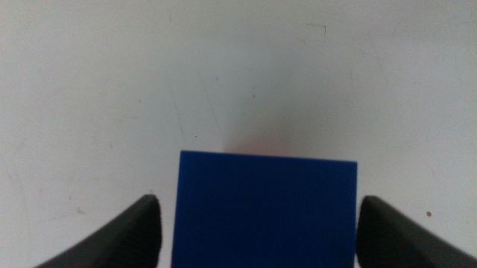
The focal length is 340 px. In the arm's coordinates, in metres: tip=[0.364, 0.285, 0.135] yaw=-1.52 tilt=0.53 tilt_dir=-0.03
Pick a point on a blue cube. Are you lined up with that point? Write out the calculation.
Blue cube: pixel (264, 212)
Where the gripper would land: (254, 226)
Gap right in the image ≈ 0.002 m
Gap up in the image ≈ 0.005 m
Image right, in the arm's axes = (cos(yaw), sin(yaw)) = (cos(-1.52), sin(-1.52)) = (0.051, -0.999)
Image up, in the arm's axes = (-sin(yaw), cos(yaw)) = (0.999, 0.051)
Move = gap right × image right + gap up × image up = 0.002 × (0.051, -0.999) + 0.005 × (0.999, 0.051) = (0.005, -0.002) m
Goal = tip + move = (0.364, 0.285) + (0.005, -0.002) = (0.369, 0.283) m
Distance to move = √(0.005² + (-0.002)²) = 0.005 m
Lined up (within 0.02 m)? 0.005 < 0.02, so yes
